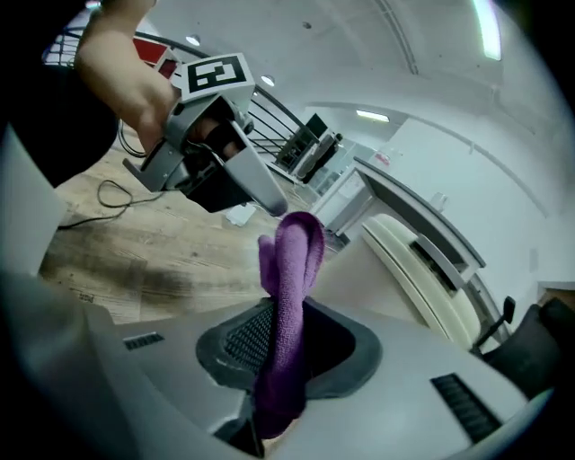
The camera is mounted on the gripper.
### For point (234, 261) and point (181, 284), how much farther from the camera is the first (mm)? Answer in JSON.
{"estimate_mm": 172}

### For point (352, 152) and point (245, 172), how much farther from the camera is the first (mm)? Answer in JSON.
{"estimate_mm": 3316}

### For point (340, 223) and point (241, 133), how much farther from the camera is the first (mm)? Answer in JSON.
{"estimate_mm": 1571}

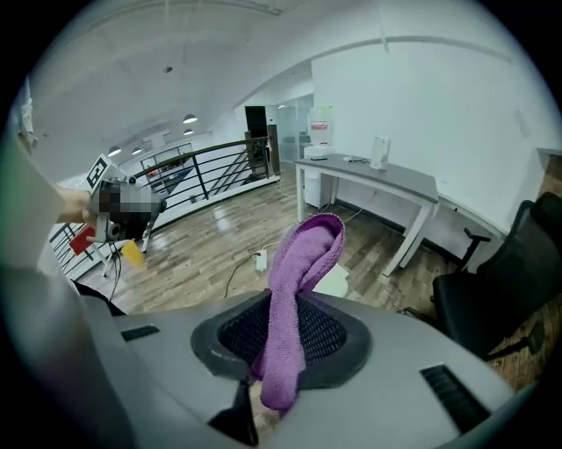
### For point (268, 130) and point (263, 258), how much farther from the camera is the first (mm)? Answer in JSON.
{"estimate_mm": 1283}

### For point (229, 193) and point (302, 195), how much farther from the camera is the first (mm)? Answer in JSON.
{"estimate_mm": 1085}

### For point (298, 123) and point (203, 258), how much farther from the camera is the first (mm)? Answer in JSON.
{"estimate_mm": 1728}

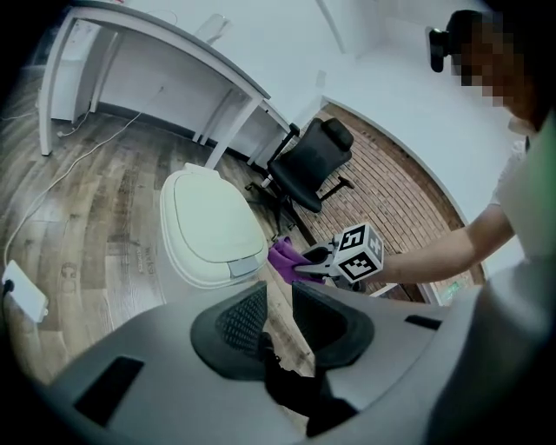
### For point (262, 169) and point (337, 304), how much farther from the camera is the first (mm)? Answer in JSON.
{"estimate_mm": 1835}

### For point (273, 240) and point (177, 253), how much farther from the camera is the first (mm)? Answer in JSON.
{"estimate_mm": 861}

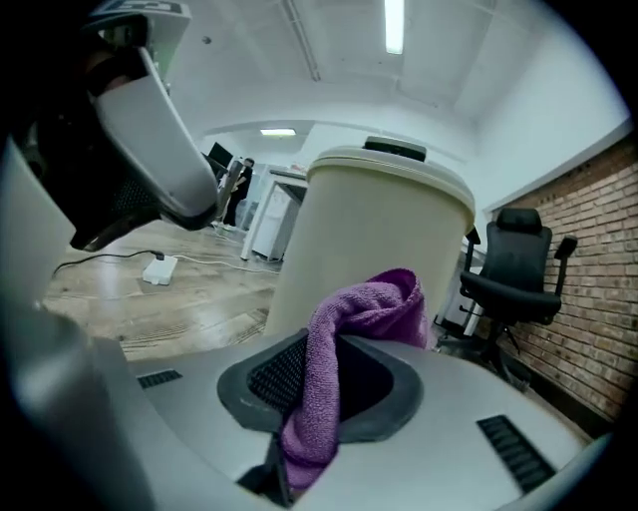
### For point (237, 160) and point (446, 250), how much farther from the camera is the first (mm)? Answer in JSON.
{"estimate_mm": 2136}

### For point (319, 142) and point (288, 199), how much farther from the camera is the first (mm)? Answer in JSON.
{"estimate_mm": 321}

